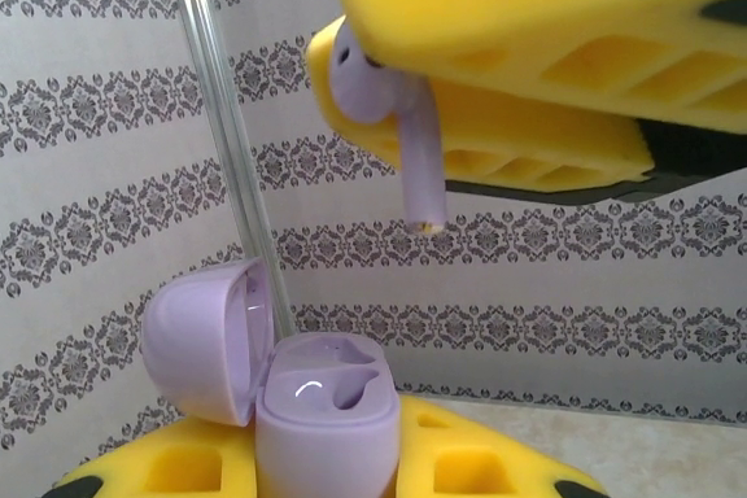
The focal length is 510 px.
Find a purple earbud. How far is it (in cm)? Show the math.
Location: (416, 144)
Edge pixels: (341, 27), (445, 197)
Span in pixels = √((445 - 341)² + (197 - 27)²) = 199 px
True span ≈ 2.8 cm
Distance = focal length × true span / span in pixels = 510 × 2.8 / 199 = 7.2 cm
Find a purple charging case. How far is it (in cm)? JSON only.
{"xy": [320, 423], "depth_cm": 6.3}
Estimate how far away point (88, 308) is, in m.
0.575
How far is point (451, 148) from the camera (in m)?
0.083
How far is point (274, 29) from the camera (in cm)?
69.8
